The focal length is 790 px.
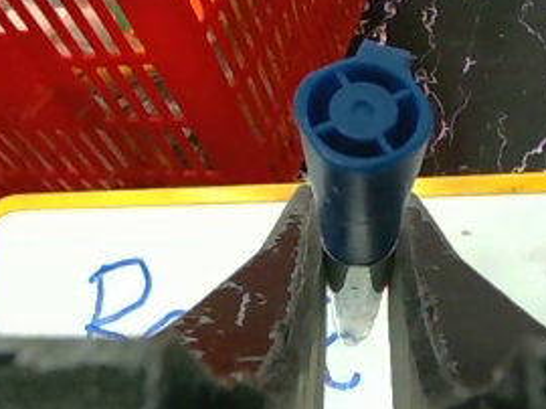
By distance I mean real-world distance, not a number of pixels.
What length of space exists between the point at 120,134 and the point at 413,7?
0.921ft

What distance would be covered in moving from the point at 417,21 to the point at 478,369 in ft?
1.866

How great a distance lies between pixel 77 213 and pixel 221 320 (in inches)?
8.25

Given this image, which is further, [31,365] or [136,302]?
[136,302]

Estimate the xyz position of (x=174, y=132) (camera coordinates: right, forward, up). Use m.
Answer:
(-0.053, 0.446, 0.040)

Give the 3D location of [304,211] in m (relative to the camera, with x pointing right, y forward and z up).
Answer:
(0.005, 0.133, -0.001)

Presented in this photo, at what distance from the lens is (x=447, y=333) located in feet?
0.271

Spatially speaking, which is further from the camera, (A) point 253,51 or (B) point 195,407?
(A) point 253,51

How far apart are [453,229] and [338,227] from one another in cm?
12.4

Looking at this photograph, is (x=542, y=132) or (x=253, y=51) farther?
(x=542, y=132)

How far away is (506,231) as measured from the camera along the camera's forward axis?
0.211 meters

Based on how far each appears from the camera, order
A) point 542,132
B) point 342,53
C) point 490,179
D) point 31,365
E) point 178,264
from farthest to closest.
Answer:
point 342,53, point 542,132, point 178,264, point 490,179, point 31,365

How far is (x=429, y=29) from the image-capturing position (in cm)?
59.6

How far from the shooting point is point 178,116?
0.434m

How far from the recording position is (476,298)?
9.3cm

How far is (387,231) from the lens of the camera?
4.00 inches

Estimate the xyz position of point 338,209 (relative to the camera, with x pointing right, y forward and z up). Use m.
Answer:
(0.008, 0.092, -0.001)

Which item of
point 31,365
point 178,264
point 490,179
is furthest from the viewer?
point 178,264

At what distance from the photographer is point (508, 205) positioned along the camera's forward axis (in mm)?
210

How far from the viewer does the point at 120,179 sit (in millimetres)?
517

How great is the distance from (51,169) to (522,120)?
0.306 meters

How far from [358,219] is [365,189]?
1.1cm

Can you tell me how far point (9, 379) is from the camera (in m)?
0.036
